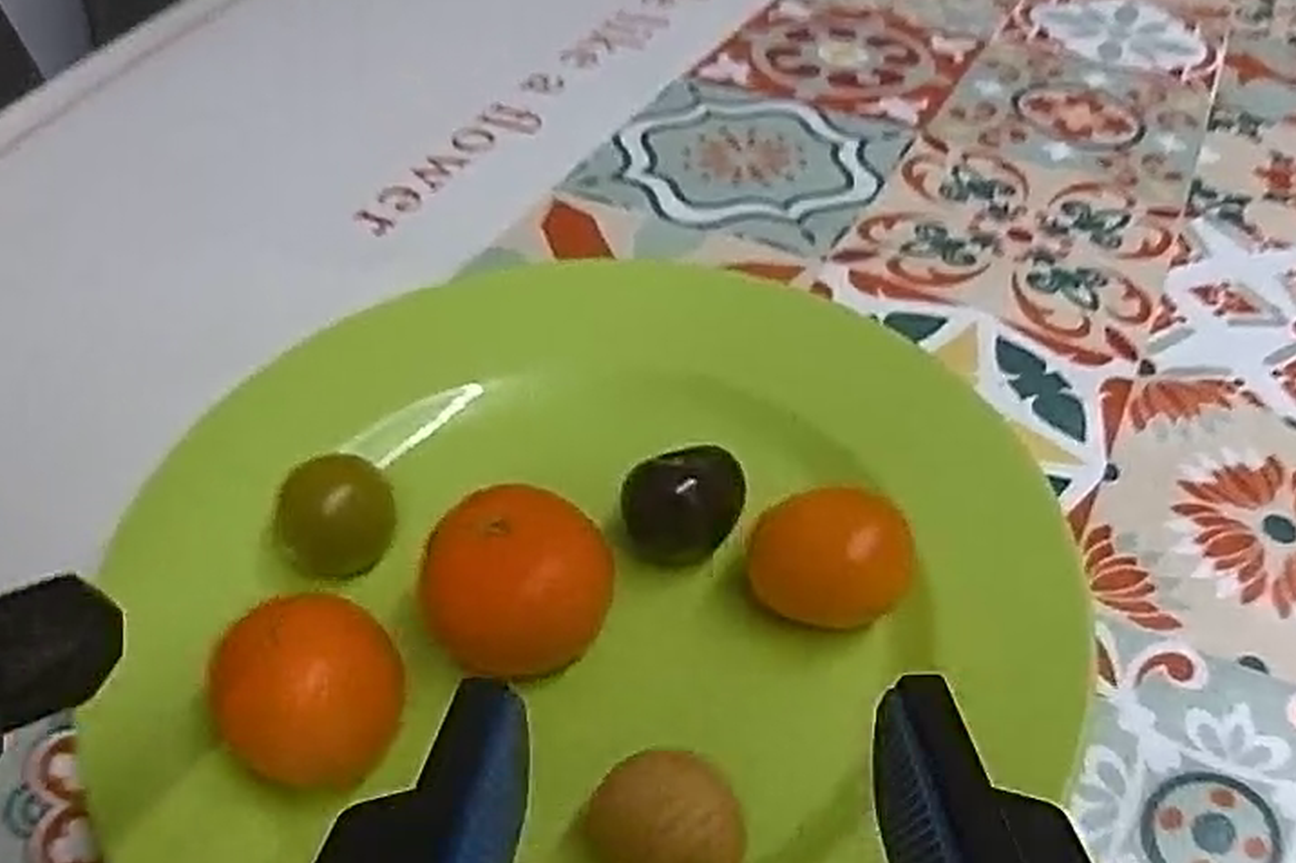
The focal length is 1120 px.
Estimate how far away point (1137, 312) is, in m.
0.322
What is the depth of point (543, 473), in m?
0.273
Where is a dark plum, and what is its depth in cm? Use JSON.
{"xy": [681, 503], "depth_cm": 24.0}
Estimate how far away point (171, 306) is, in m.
0.338
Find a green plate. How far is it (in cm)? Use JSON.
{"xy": [686, 364], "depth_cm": 28.8}
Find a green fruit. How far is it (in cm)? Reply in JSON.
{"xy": [337, 512], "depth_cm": 24.1}
